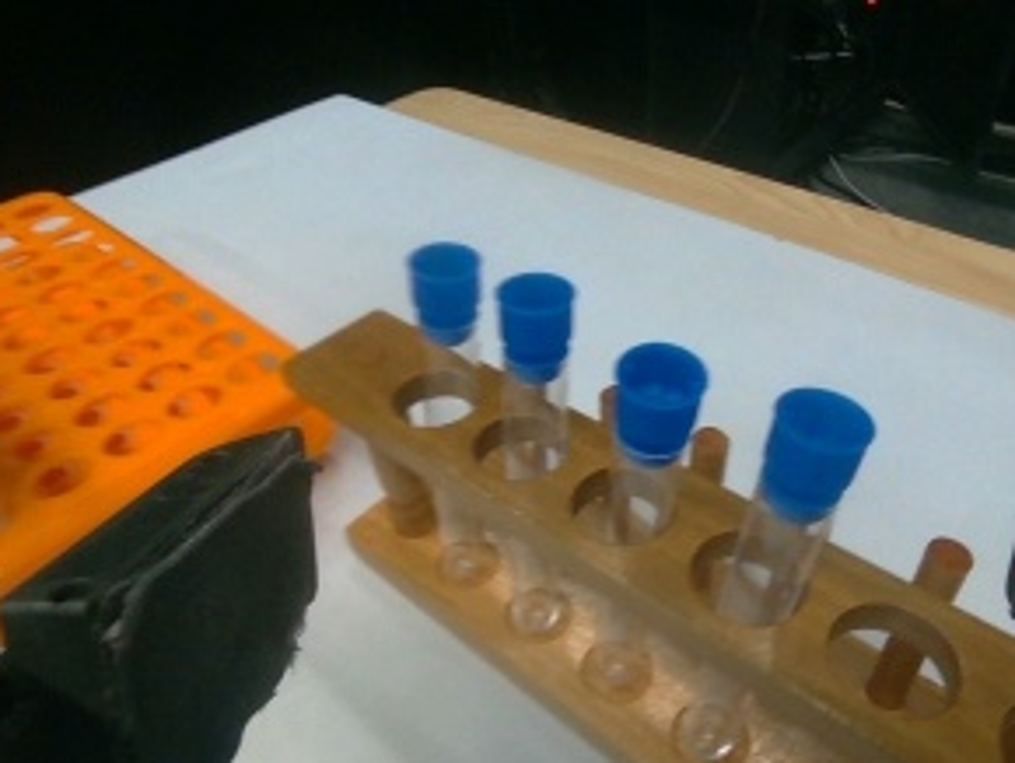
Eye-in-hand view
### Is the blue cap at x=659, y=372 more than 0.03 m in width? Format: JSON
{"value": false}

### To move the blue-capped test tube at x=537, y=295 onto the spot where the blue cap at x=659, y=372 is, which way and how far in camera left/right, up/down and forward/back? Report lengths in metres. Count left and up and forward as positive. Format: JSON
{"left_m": -0.023, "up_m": -0.017, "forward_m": -0.020}

